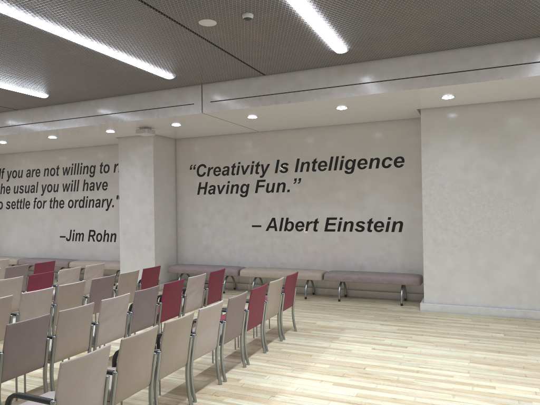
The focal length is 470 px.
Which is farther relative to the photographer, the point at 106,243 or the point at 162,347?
the point at 106,243

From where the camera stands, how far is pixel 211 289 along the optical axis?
7.07 metres

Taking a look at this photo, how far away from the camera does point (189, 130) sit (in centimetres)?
999

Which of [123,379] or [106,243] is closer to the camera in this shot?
[123,379]

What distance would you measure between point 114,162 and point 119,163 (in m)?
1.28

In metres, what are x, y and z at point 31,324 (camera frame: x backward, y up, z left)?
(-4.17, -1.08, 2.13)

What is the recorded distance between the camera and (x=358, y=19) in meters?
5.40

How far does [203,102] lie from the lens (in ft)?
26.7

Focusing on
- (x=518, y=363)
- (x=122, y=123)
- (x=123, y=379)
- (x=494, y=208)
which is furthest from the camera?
(x=122, y=123)

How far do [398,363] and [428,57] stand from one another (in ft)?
13.7

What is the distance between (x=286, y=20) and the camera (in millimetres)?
5410

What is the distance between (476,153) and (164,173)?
662cm

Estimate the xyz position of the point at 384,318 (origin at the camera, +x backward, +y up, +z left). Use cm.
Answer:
(-759, -188, -186)

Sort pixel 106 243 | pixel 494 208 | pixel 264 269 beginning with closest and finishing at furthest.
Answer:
pixel 494 208 < pixel 264 269 < pixel 106 243

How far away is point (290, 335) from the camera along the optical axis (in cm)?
670

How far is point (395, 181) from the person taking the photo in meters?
9.16

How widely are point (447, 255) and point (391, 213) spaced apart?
1.54 metres

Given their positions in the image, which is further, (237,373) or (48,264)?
(48,264)

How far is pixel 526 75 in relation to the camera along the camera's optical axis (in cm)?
614

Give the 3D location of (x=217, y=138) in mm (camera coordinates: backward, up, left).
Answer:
(-10784, 1475, 1222)

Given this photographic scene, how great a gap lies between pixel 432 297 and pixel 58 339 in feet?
19.8

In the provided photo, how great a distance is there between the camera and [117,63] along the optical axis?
6903mm

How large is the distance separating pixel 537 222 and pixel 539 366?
2919 mm
